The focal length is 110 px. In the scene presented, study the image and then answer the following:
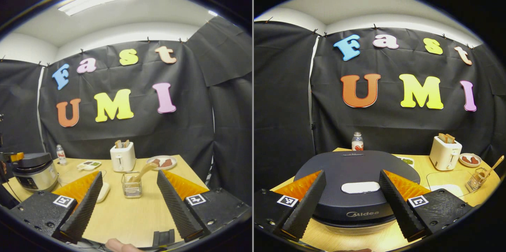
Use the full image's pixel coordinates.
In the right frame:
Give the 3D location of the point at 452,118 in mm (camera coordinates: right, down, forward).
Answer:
(580, -63, 754)

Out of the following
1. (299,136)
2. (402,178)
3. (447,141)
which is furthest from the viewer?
(299,136)

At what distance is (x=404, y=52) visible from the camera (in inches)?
28.13

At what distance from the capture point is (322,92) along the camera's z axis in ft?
2.494

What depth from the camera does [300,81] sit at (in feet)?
2.179

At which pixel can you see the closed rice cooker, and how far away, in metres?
(357, 182), 0.135 metres

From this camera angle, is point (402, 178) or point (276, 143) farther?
point (276, 143)

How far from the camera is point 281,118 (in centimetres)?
56.6

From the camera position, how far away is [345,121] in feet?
2.627

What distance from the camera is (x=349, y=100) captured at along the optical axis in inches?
30.92

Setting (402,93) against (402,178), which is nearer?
(402,178)

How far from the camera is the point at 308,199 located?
0.203 ft

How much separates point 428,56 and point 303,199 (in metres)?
1.085

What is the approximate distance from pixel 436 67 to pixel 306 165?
102.8 centimetres

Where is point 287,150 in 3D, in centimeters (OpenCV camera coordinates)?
(-69.2, 21.8, 62.1)

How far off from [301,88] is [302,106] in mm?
180

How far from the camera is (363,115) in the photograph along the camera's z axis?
802 millimetres

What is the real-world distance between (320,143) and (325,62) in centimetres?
83.3
